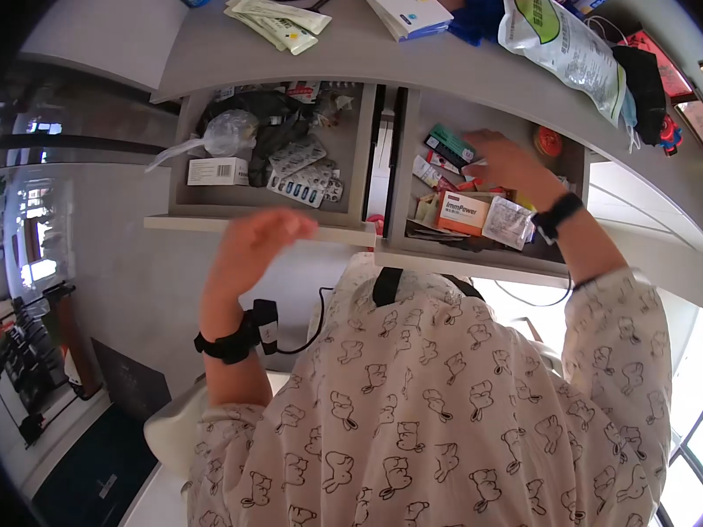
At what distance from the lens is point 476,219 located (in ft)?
1.284

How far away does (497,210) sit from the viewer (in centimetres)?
37.9

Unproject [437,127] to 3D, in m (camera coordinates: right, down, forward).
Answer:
(0.144, -0.234, 0.402)

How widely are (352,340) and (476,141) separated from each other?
344 mm

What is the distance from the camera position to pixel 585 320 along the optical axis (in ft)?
0.706

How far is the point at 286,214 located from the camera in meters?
0.258

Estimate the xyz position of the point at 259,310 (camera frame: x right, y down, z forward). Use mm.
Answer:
(-108, 55, 301)

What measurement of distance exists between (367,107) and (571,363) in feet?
1.366

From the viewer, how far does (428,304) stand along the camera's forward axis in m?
0.275

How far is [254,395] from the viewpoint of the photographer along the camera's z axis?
286 mm

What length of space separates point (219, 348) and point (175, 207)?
261mm

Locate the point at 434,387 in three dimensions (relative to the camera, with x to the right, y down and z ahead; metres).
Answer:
(0.070, 0.106, 0.204)

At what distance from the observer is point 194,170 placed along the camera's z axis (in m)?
0.386

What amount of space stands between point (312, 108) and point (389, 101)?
0.472 feet

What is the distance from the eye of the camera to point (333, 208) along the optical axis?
44.3 cm

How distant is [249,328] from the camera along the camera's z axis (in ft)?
0.950

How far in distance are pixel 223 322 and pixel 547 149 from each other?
58.0 cm
